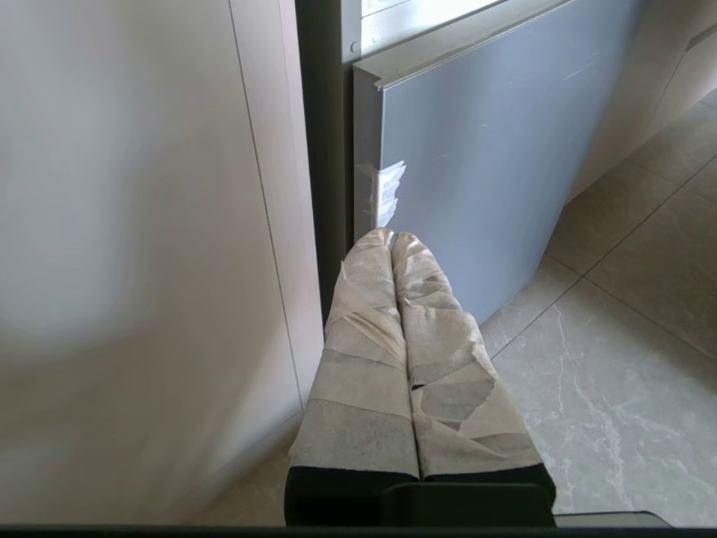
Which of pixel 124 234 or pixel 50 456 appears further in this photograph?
pixel 50 456

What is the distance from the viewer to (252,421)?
34.92 inches

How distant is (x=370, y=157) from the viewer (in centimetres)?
55.5

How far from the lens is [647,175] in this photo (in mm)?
1709

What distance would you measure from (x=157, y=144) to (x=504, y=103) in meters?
0.454

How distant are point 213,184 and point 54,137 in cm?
16.1

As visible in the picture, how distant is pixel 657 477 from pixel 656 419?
0.450 ft

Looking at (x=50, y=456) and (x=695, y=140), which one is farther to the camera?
(x=695, y=140)

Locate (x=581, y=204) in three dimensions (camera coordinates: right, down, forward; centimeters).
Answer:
(71.6, -20.9, 160.4)

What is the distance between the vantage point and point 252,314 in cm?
69.4

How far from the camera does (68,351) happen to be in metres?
0.506

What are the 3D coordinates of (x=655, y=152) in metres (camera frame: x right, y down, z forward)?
(1.071, -0.423, 1.801)

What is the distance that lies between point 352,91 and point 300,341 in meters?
0.447

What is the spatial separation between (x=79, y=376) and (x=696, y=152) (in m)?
2.055

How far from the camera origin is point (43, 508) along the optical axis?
24.77 inches

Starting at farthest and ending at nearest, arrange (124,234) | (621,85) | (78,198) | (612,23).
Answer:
1. (621,85)
2. (612,23)
3. (124,234)
4. (78,198)

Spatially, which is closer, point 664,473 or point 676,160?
point 664,473

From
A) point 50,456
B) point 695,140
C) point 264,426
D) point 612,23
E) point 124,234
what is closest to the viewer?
point 124,234

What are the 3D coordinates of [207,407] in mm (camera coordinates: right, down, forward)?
(-236, 215, 756)

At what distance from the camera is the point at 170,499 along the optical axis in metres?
0.848

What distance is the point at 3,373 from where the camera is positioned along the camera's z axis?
0.468 meters

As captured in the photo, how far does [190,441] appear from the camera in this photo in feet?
2.572

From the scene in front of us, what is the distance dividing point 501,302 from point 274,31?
96.7cm
